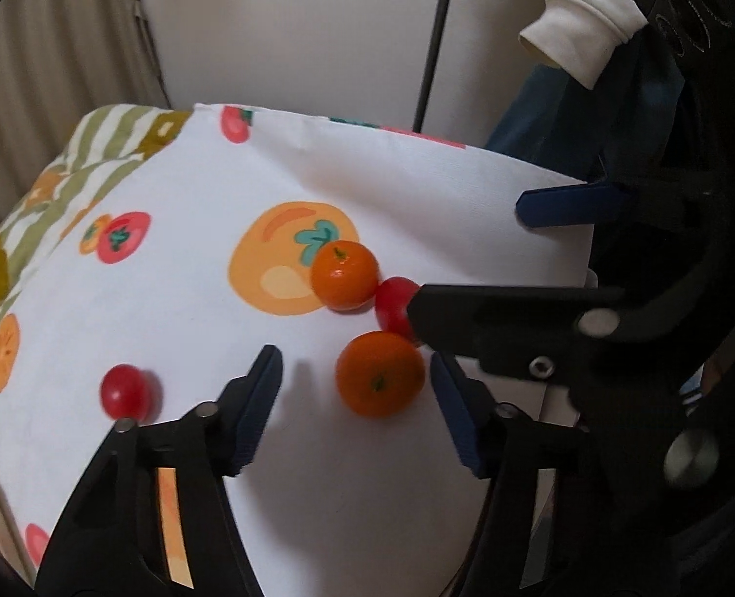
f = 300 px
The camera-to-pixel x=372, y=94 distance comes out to 57.4 centimetres.
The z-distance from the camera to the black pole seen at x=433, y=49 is 30.3 centimetres.
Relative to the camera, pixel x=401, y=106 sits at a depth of 57.2 centimetres.
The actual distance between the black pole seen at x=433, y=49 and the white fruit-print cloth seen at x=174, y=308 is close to 43.3 centimetres.
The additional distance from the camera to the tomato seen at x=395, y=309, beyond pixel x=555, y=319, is 9.0 centimetres.
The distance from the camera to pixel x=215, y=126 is 24.6 centimetres.
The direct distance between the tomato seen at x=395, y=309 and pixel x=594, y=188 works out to 10.9 centimetres.
